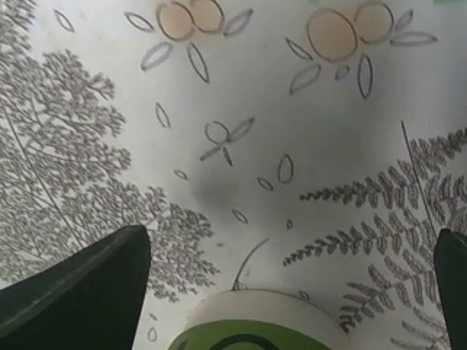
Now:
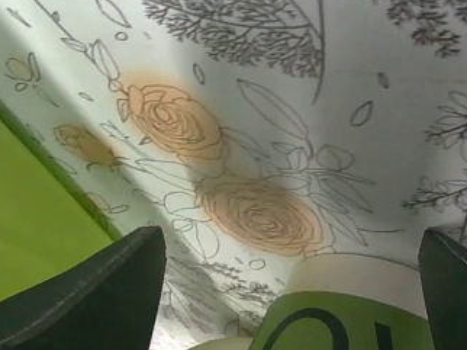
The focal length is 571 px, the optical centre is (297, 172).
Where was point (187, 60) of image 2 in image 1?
hidden
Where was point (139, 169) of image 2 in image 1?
out of view
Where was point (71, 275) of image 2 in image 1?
on the gripper
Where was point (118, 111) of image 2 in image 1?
out of view
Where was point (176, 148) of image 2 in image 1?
out of view
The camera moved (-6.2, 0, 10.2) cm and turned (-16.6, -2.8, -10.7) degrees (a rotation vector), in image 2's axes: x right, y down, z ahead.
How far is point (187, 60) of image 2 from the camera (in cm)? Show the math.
Same point in image 1: hidden, so can't triangulate
Estimated depth ≈ 12.4 cm
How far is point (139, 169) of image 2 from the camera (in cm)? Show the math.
Same point in image 1: out of view, so can't triangulate
Estimated depth ≈ 16.9 cm
